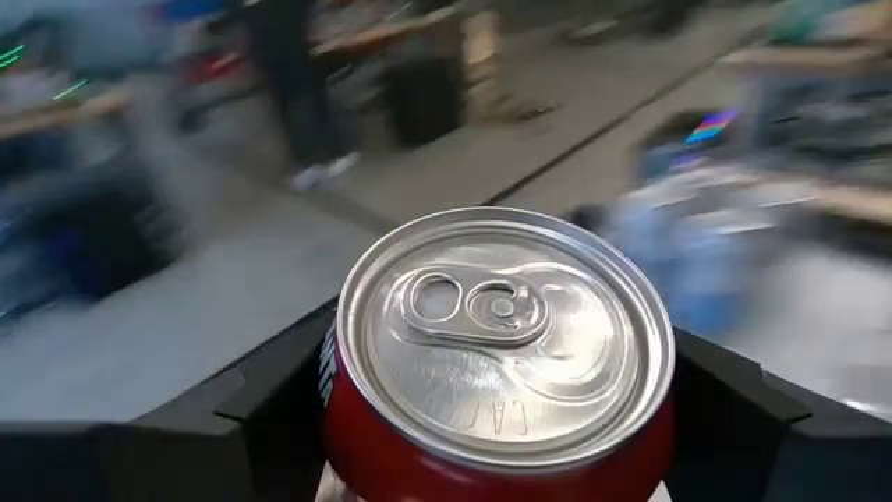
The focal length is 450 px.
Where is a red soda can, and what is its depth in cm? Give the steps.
Location: (499, 346)
Endpoints: (322, 354), (673, 354)
Size in pixels = 673 - 322 = 351 px
Real size ≈ 6.0 cm
Distance = focal length × real size / size in pixels = 450 × 6.0 / 351 = 7.7 cm
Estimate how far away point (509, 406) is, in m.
0.068
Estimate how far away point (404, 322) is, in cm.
7.6
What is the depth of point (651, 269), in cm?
47.3
